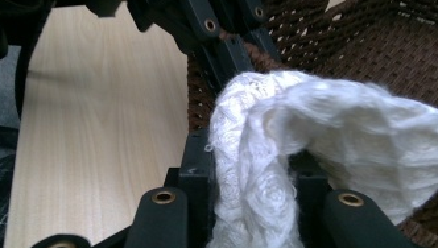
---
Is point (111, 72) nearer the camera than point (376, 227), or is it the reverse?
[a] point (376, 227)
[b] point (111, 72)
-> [a]
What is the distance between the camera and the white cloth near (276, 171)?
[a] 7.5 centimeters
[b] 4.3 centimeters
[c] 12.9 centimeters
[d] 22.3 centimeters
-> [a]
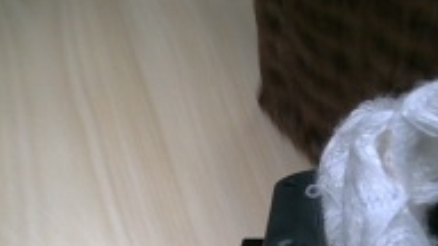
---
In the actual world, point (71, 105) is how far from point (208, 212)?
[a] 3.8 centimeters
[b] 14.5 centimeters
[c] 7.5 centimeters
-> [c]
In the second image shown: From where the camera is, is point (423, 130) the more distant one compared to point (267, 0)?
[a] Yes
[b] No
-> [b]
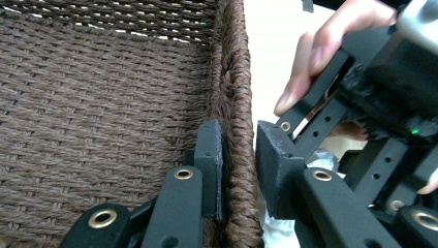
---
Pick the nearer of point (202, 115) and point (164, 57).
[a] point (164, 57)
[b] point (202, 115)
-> [b]
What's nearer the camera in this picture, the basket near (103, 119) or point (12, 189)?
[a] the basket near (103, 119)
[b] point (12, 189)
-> [b]
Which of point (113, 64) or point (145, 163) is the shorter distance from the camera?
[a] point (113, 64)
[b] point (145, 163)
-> [b]
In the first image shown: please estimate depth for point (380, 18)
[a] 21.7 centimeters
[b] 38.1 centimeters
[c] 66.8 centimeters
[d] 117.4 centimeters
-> [b]
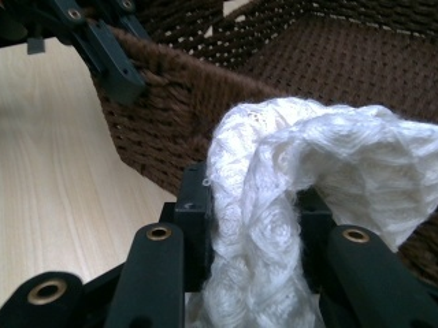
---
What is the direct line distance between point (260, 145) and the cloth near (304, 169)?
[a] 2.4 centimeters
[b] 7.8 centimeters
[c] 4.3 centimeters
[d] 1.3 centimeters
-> [d]
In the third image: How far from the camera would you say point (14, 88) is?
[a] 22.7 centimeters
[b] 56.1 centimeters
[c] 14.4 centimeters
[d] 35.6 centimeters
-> [a]
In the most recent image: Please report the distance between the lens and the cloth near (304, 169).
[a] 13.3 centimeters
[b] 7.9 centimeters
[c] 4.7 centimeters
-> [b]
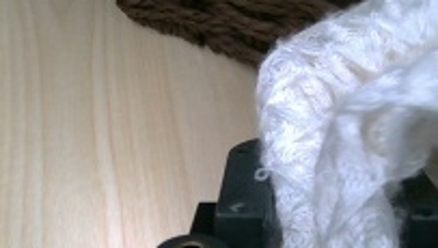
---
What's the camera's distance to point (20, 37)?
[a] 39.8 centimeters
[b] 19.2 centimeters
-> [b]
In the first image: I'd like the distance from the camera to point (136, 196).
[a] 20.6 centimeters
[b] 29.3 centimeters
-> [a]
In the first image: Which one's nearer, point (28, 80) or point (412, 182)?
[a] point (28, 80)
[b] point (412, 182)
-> [b]
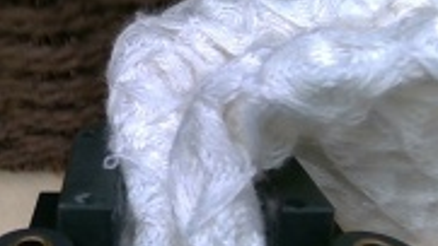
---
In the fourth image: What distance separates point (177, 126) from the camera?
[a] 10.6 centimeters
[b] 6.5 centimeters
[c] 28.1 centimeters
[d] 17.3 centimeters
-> [d]
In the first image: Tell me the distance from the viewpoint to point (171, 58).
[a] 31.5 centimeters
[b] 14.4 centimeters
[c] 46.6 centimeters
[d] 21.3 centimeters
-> [a]
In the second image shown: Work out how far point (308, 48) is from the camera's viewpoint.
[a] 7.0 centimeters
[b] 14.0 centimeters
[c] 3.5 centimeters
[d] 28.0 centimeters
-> [b]
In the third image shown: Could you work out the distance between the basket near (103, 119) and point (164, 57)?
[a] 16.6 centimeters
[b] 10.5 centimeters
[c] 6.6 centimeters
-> [b]
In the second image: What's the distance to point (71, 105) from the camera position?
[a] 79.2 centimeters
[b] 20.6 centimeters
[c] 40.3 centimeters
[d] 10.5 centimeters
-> [b]
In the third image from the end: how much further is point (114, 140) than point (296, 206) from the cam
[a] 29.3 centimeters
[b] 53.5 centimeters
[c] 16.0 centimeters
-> [c]
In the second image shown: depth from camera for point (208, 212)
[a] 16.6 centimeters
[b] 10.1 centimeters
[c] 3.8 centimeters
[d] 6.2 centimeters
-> [a]
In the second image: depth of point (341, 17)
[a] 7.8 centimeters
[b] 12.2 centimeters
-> [b]
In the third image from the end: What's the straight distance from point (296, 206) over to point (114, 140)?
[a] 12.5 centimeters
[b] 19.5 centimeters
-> [b]
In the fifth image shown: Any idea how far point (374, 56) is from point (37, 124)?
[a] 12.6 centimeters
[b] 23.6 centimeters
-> [a]
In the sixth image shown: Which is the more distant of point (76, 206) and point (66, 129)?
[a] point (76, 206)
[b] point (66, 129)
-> [b]
